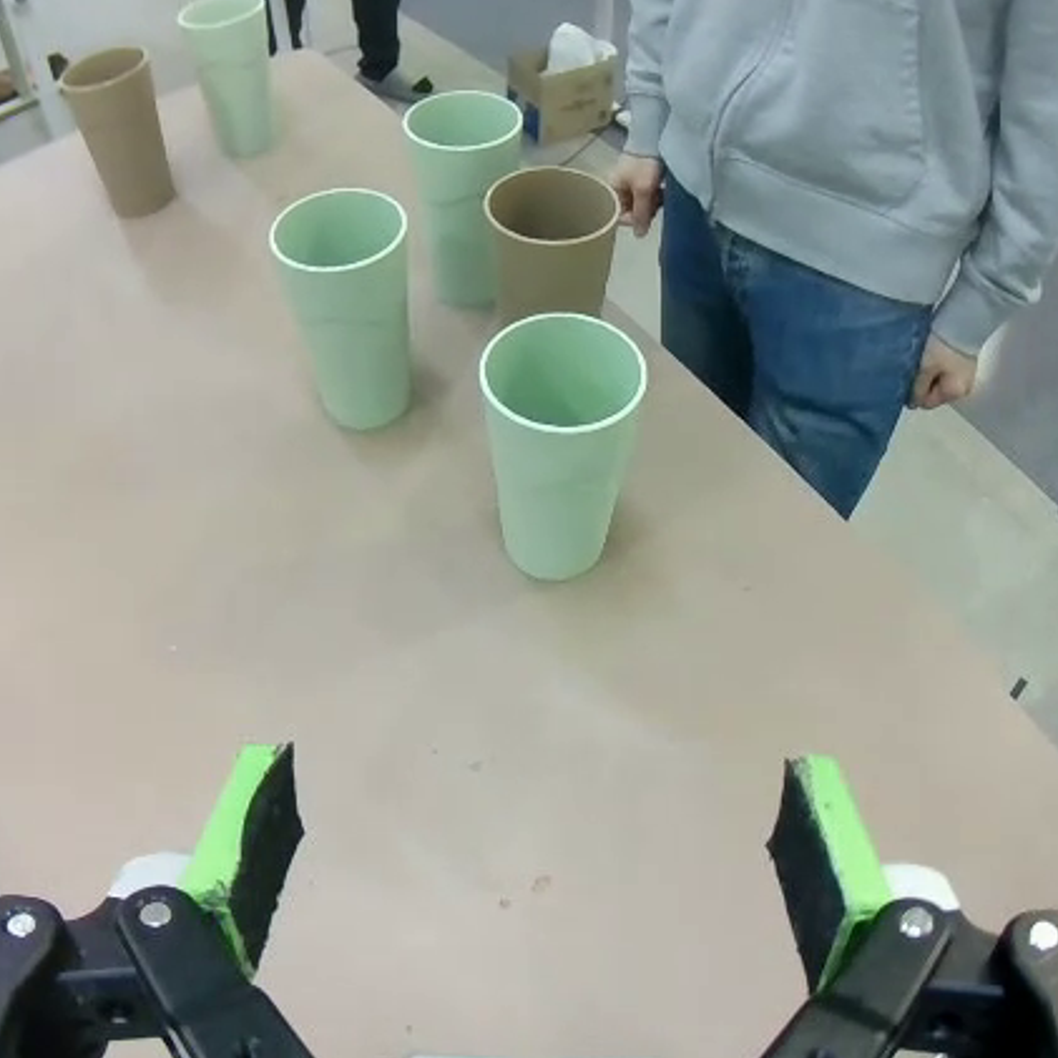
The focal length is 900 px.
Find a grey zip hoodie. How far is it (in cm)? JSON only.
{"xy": [893, 59], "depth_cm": 58.1}
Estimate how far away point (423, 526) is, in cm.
60.6
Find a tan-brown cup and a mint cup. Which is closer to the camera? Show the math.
Tan-brown cup: at (106, 86), depth ≈ 71.0 cm
Mint cup: at (564, 375), depth ≈ 51.7 cm
Comparison: 51.7 < 71.0
Closer: mint cup
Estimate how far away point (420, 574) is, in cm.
58.3
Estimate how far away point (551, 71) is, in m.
2.407
